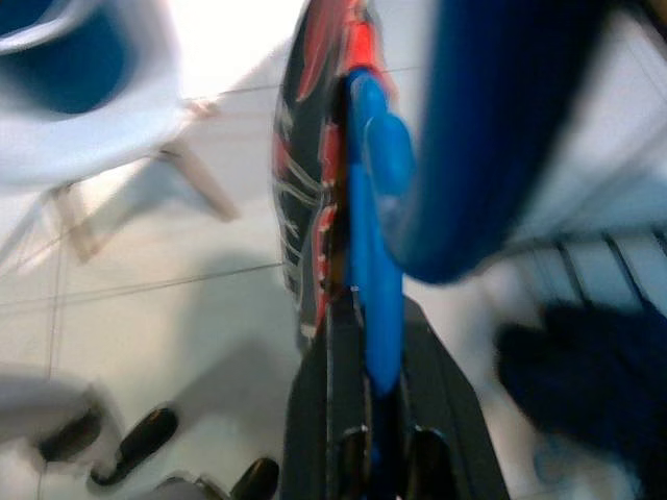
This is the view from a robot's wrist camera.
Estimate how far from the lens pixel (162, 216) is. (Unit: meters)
0.935
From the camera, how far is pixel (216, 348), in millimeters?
841
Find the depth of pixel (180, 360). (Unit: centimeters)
83.1
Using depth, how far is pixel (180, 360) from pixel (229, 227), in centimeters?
29.6
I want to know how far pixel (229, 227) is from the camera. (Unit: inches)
36.6
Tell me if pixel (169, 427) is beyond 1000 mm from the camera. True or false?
False
